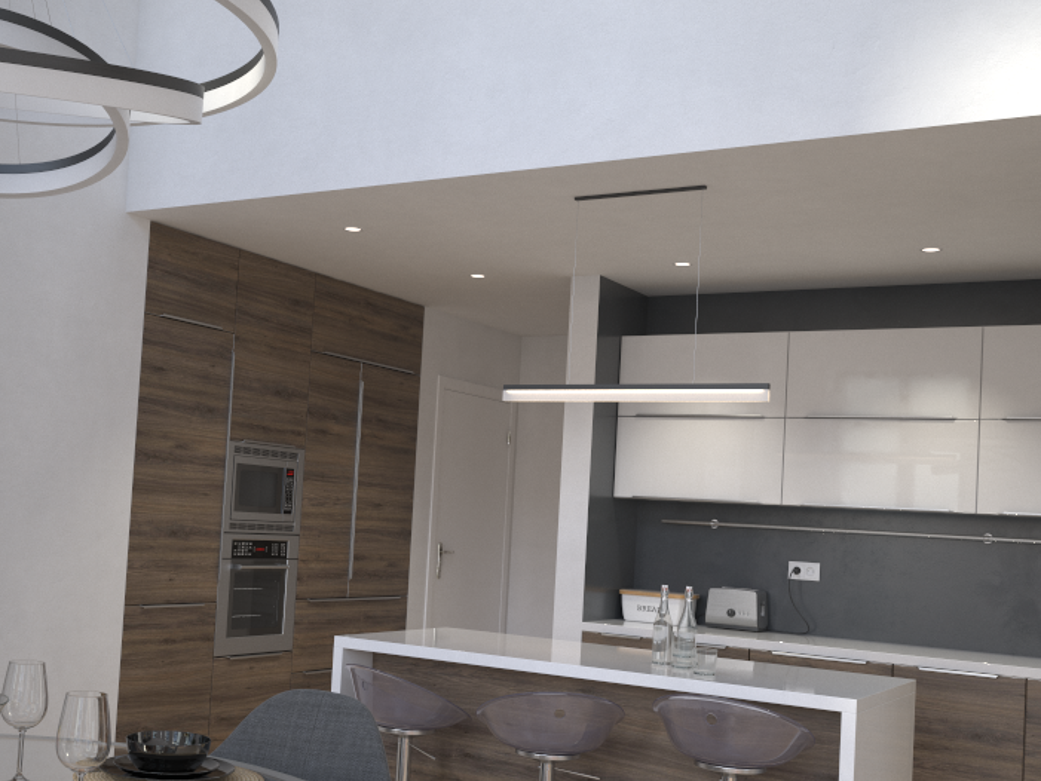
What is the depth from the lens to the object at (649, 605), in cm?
648.3
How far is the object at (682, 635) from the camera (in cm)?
433.0
